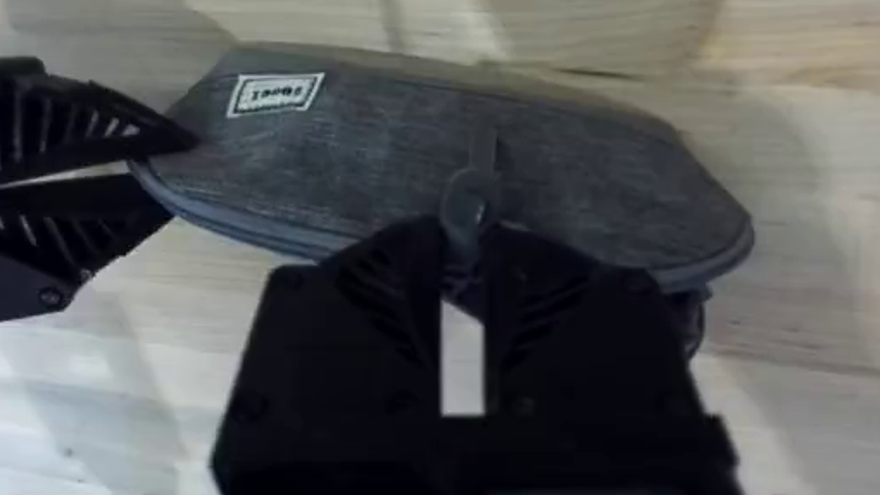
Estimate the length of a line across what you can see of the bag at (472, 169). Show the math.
Actual span ≈ 20.0 cm
Opposite edges: (202, 140), (734, 197)
Apparent span = √((734 − 202)² + (197 − 140)²) = 535 px
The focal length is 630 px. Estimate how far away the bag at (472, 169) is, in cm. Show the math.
Distance from the camera = focal length × actual span ÷ apparent span = 630 × 20.0 ÷ 535 = 23.6 cm
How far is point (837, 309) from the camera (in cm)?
28.5
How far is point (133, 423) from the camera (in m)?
0.408
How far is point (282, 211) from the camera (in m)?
0.218
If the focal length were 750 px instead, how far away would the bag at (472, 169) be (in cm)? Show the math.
Distance from the camera = focal length × actual span ÷ apparent span = 750 × 20.0 ÷ 535 = 28.0 cm
